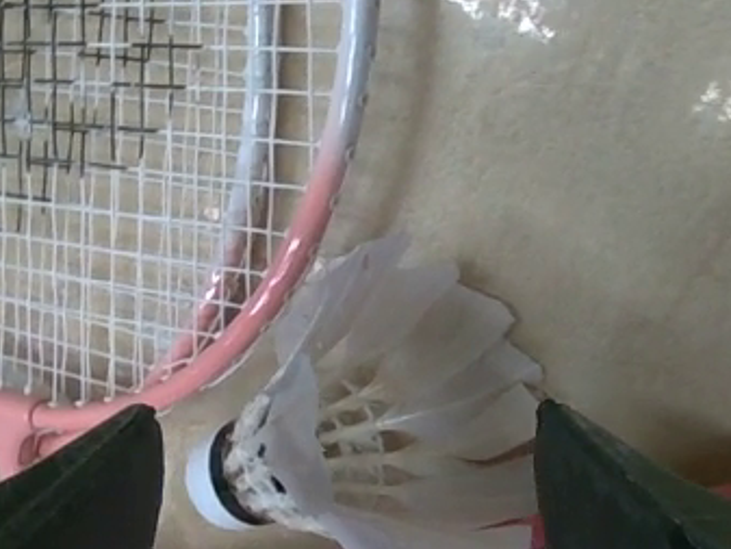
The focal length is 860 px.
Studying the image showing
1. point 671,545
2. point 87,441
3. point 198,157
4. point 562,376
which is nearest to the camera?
point 671,545

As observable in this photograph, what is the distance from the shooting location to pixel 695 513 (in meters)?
0.092

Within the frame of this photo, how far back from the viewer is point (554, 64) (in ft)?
0.576

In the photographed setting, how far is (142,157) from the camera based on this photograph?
0.689 ft

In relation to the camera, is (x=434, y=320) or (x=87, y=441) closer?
(x=87, y=441)

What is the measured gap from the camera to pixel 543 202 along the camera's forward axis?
0.180 metres

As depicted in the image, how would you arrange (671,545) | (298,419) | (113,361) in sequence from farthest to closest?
1. (113,361)
2. (298,419)
3. (671,545)

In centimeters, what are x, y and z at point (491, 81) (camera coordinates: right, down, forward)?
(2.6, -4.0, 18.2)

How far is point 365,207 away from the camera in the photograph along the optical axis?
19.7 centimetres

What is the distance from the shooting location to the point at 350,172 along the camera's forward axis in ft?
0.647

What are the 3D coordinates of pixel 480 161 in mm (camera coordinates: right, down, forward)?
(24, -24, 184)

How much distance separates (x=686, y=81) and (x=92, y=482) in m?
0.129

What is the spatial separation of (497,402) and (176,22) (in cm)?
11.3

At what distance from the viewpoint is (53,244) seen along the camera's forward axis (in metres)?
0.229

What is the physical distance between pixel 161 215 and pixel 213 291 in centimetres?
2.4

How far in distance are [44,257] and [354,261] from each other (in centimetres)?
11.0

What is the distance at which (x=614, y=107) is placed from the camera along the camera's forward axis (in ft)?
0.563

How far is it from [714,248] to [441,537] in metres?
0.077

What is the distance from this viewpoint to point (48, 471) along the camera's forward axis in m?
0.105

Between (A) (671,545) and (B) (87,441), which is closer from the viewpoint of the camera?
(A) (671,545)

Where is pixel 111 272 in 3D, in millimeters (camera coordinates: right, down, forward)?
(-66, 0, 221)

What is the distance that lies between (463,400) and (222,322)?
0.059 m
